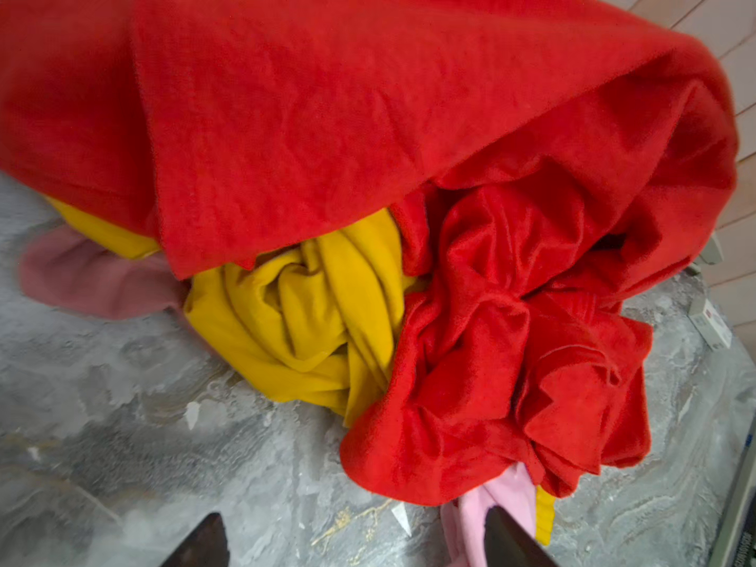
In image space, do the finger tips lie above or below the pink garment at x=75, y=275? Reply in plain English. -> The finger tips appear below the pink garment at x=75, y=275 in the image.
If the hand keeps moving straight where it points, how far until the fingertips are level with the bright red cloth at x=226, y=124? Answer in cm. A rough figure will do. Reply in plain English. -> 7 centimeters ahead.
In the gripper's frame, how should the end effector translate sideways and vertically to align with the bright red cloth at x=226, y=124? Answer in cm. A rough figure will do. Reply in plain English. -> To center the bright red cloth at x=226, y=124 on the tool axis, the gripper moves 4 centimeters to the left and 9 centimeters up.
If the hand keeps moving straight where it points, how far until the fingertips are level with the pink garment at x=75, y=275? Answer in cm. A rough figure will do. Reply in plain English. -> 10 centimeters ahead.
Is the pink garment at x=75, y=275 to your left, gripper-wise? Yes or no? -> Yes.
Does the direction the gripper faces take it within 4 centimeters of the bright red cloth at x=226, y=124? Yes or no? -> No.
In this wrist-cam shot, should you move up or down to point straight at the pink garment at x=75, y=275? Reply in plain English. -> Head up to aim at the pink garment at x=75, y=275.
